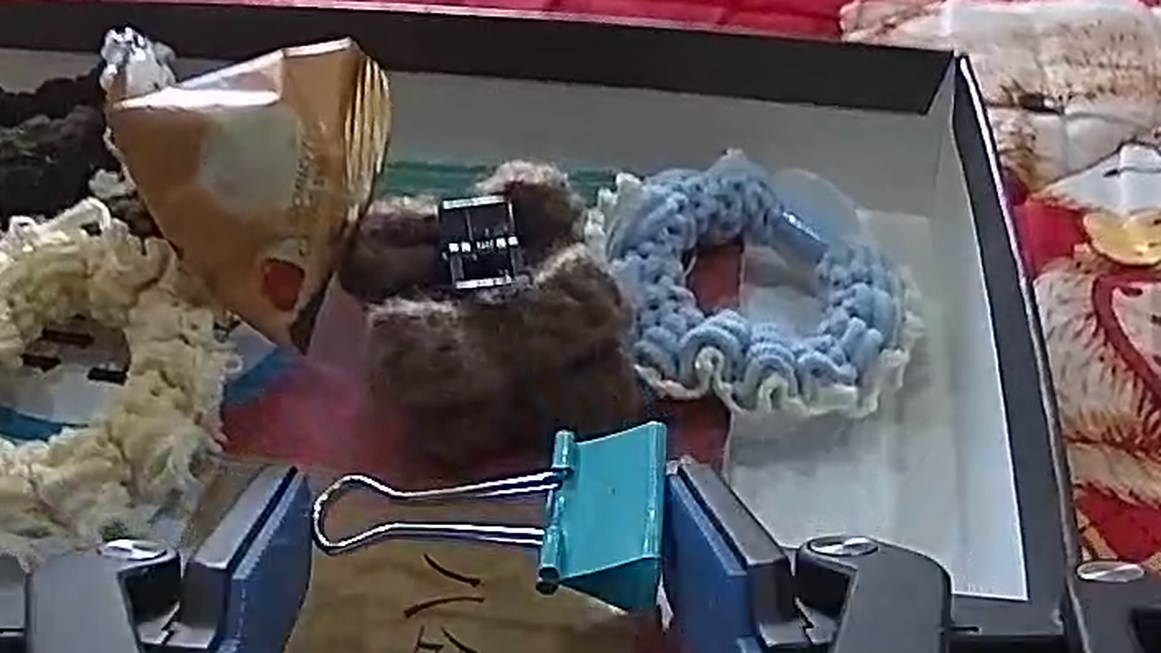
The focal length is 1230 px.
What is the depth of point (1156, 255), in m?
0.244
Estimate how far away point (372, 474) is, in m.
0.198
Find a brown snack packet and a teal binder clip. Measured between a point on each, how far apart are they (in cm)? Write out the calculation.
Brown snack packet: at (254, 166), depth ≈ 20.2 cm
Teal binder clip: at (592, 545), depth ≈ 14.4 cm
Difference across the image ≈ 7.0 cm
Depth difference = 20.2 - 14.4 = 5.8 cm
Straight-line distance = sqrt(difference across the image^2 + depth difference^2) = sqrt(7.0^2 + 5.8^2) = 9.1 cm
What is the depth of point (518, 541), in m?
0.183
